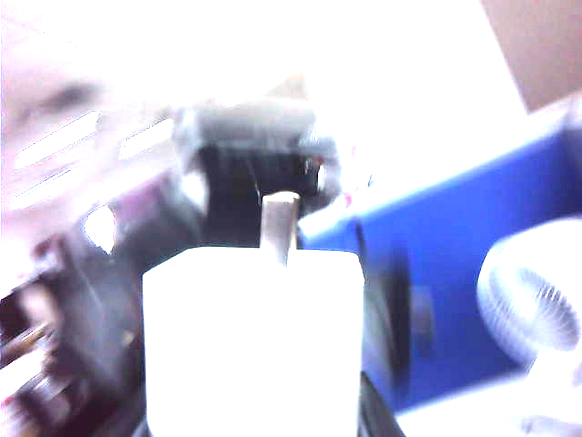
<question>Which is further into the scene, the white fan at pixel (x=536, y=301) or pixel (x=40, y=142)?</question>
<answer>Pixel (x=40, y=142) is the farther one.</answer>
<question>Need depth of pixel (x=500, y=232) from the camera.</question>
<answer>I'd say 0.7m.</answer>
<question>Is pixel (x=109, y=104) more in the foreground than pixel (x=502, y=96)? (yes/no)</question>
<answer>No.</answer>
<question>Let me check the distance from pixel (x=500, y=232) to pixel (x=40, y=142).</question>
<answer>approx 3.8m</answer>
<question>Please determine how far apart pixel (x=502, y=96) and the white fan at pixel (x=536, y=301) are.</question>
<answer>Close to 1.4m.</answer>
